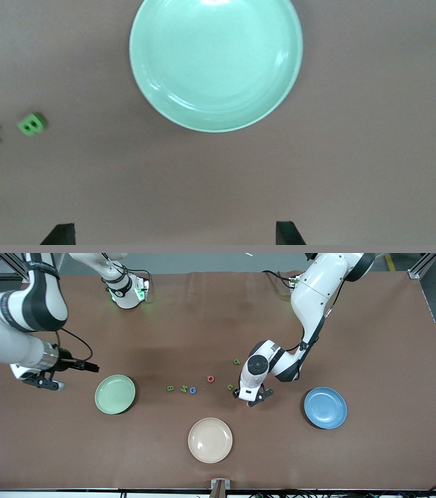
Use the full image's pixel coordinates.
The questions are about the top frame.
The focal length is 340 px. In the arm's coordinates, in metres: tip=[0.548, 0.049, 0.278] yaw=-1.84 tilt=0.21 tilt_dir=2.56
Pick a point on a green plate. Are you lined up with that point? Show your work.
Green plate: pixel (215, 46)
Going straight down, the gripper lands at: (201, 83)
Offset right in the picture ≈ 0.017 m
Offset up in the picture ≈ 0.046 m
Picture right, in the arm's axes = (cos(yaw), sin(yaw)) = (cos(-1.84), sin(-1.84)) = (-0.266, -0.964)
Picture up, in the arm's axes = (-sin(yaw), cos(yaw)) = (0.964, -0.266)
Move = offset right * picture right + offset up * picture up = 0.017 * (-0.266, -0.964) + 0.046 * (0.964, -0.266) = (0.040, -0.029) m
Goal = tip + move = (0.548, 0.049) + (0.040, -0.029) = (0.588, 0.020) m
Distance to move = sqrt(0.040^2 + (-0.029)^2) = 0.049 m
Lined up (within 0.02 m)? 0.049 >= 0.02, so no
